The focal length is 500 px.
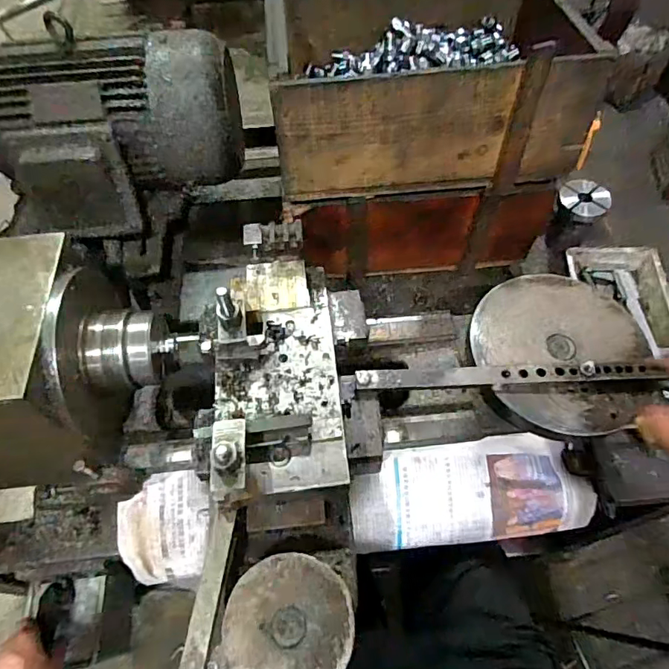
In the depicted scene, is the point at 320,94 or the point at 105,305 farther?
the point at 105,305

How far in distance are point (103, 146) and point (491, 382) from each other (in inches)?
19.82

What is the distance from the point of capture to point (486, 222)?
0.662m

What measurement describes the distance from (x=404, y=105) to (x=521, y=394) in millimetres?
322

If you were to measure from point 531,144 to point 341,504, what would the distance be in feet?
1.447

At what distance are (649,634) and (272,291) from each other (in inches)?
51.26

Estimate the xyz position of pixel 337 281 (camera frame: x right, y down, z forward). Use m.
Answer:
(0.005, -0.082, 0.771)

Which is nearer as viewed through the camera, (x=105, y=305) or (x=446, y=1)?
(x=446, y=1)

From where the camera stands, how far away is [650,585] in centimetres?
122.8

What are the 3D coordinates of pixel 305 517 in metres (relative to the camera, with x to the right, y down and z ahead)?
(-0.025, 0.159, 0.443)

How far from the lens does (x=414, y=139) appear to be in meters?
0.551

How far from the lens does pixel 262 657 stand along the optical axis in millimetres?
383

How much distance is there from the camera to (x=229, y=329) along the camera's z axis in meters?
0.443

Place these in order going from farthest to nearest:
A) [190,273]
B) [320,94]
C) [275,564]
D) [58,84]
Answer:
[190,273], [58,84], [320,94], [275,564]

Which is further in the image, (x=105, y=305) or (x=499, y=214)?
(x=105, y=305)

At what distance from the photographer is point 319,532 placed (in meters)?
0.450

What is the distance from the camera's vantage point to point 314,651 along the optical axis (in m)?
0.381

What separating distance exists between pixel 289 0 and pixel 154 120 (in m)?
0.229

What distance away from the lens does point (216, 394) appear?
45.6 centimetres

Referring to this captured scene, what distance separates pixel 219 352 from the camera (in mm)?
457

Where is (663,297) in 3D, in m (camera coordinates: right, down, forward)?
(0.451, -0.051, 0.686)

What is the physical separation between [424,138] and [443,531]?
44.4 centimetres

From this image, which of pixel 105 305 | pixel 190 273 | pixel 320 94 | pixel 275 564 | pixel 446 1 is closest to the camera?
pixel 275 564
